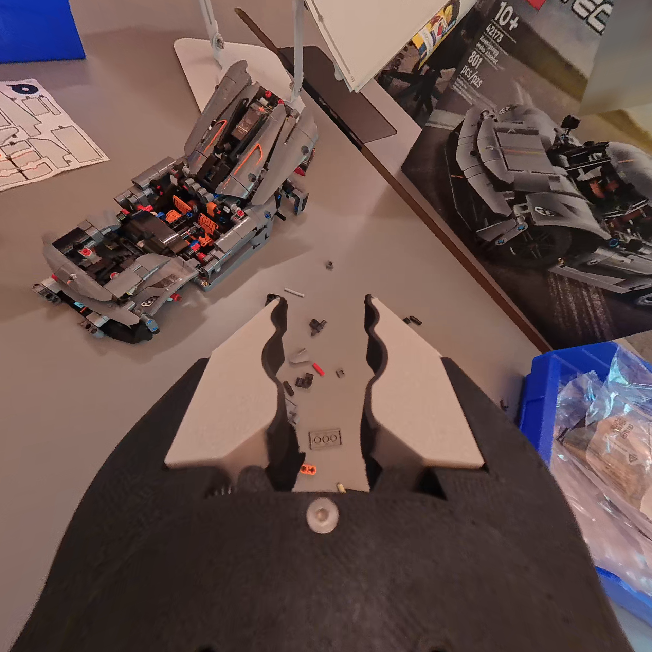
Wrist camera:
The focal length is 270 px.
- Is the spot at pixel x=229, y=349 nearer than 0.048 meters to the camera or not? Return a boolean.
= False
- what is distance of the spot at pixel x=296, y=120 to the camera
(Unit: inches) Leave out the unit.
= 10.9
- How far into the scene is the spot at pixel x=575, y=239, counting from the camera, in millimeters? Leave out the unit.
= 321
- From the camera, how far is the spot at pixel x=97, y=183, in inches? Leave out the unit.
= 12.0
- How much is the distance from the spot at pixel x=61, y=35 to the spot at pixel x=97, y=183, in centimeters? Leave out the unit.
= 21.3
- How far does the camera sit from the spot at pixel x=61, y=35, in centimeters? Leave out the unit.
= 33.6
